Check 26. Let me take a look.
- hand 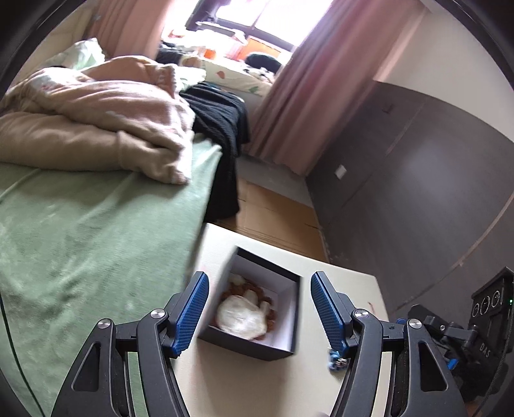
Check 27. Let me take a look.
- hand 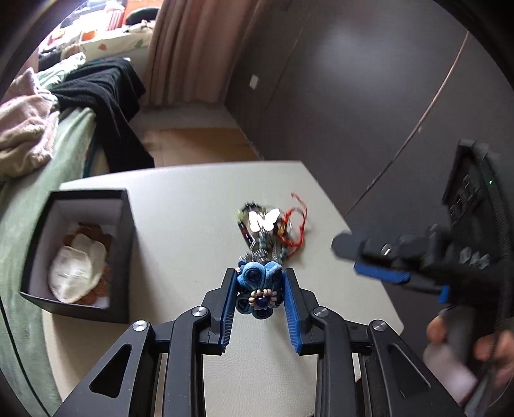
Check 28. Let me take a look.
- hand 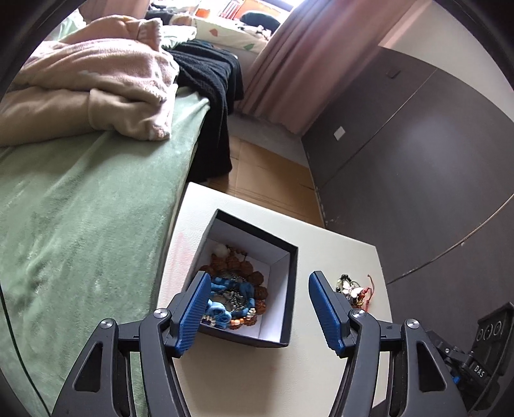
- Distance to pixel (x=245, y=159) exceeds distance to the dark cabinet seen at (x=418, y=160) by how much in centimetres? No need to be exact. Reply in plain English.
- Looks like 47 cm.
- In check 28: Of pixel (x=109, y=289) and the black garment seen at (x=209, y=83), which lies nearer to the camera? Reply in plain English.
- It's pixel (x=109, y=289).
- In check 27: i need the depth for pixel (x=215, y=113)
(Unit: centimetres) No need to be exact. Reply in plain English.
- I'd estimate 130 cm.
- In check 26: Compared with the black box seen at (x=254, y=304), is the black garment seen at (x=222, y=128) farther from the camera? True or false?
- True
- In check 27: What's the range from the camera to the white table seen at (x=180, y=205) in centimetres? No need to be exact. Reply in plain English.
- 23 cm, roughly.
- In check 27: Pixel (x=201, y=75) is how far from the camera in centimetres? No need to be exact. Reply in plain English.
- About 108 cm.
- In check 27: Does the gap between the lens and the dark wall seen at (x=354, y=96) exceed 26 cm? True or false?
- True
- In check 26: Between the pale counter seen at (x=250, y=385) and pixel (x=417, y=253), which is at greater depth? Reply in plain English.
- Pixel (x=417, y=253) sits farther back.
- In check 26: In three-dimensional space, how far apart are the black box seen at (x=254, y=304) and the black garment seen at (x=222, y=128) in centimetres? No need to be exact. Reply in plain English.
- Close to 54 cm.
